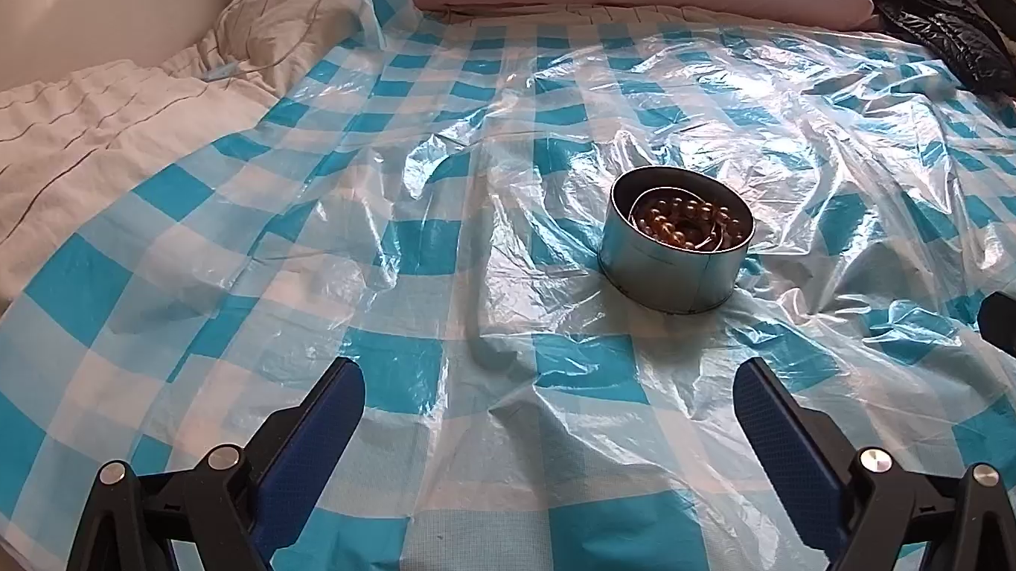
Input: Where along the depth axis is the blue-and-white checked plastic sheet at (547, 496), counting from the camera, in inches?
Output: 6.2 in.
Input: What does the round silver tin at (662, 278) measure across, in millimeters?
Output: 88 mm.
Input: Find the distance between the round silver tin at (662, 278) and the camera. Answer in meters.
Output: 0.262 m.
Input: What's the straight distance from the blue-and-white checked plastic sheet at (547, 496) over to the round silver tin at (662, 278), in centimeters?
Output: 14.6 cm.
